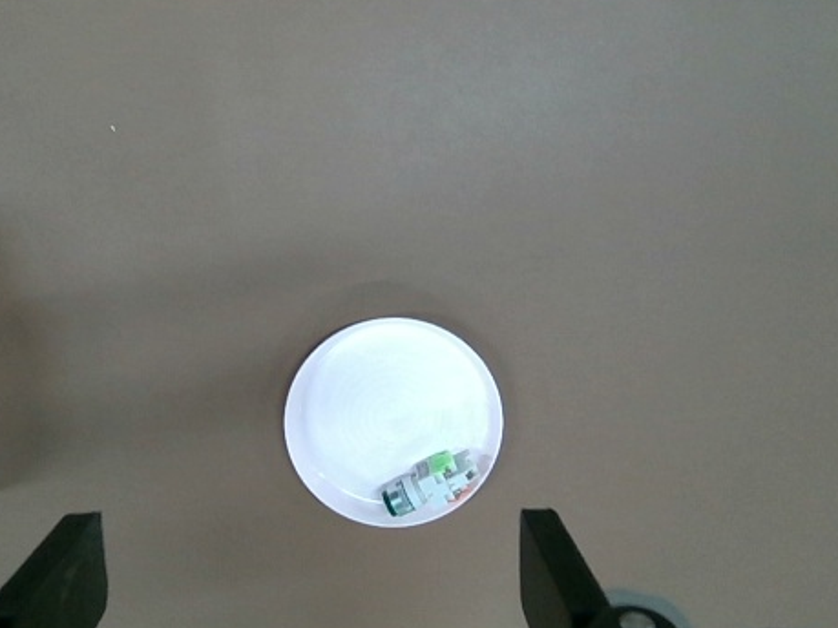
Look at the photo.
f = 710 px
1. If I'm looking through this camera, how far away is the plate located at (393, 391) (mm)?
about 607 mm
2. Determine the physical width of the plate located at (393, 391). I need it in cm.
about 18.5 cm
